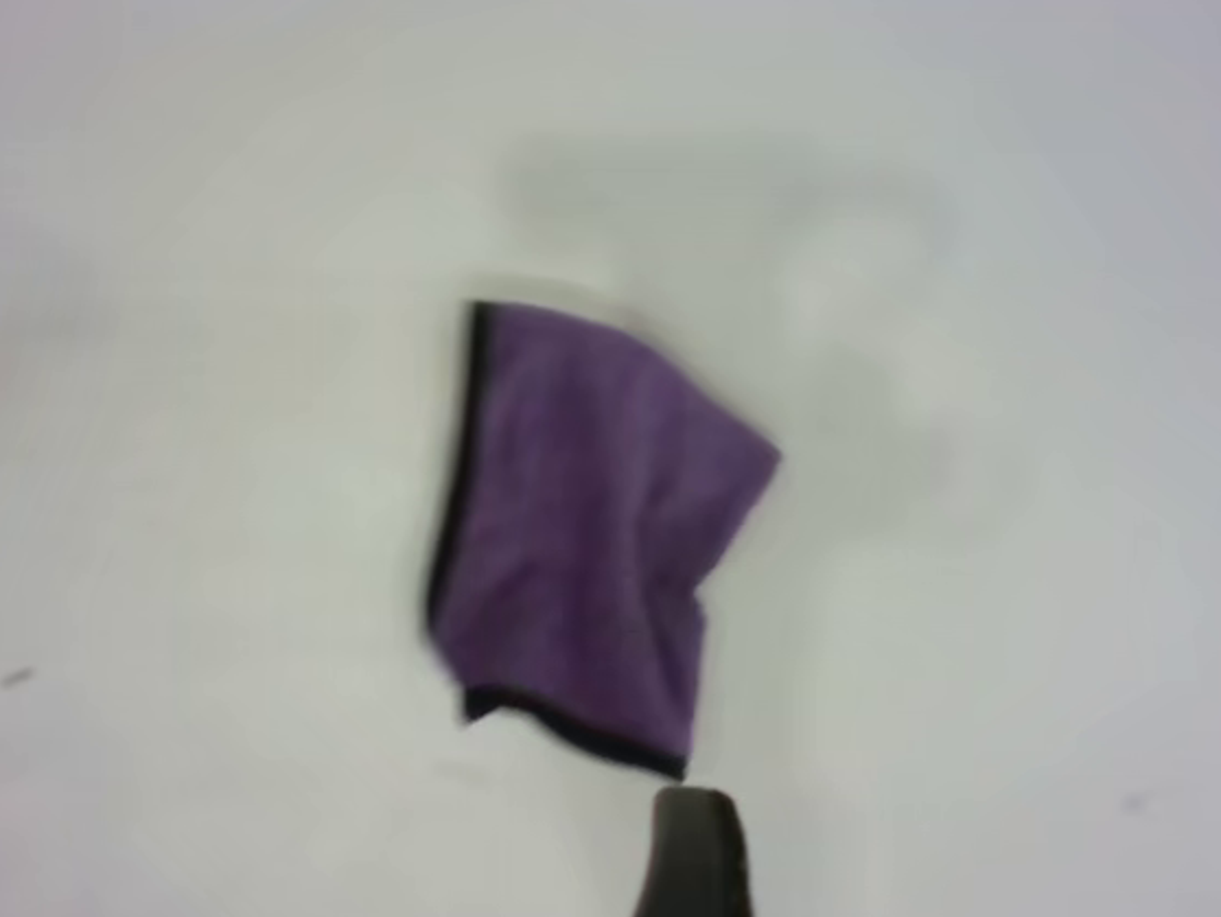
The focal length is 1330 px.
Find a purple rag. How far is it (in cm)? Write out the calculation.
Pixel: (605, 484)
Edge pixels: (530, 711), (637, 341)
Size in pixels = sqrt((637 - 530)^2 + (711 - 341)^2) = 385 px
True size ≈ 12.0 cm
Distance = focal length * true size / size in pixels = 1330 * 12.0 / 385 = 41.5 cm
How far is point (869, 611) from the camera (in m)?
0.431
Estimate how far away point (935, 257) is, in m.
0.410
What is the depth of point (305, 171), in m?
0.394
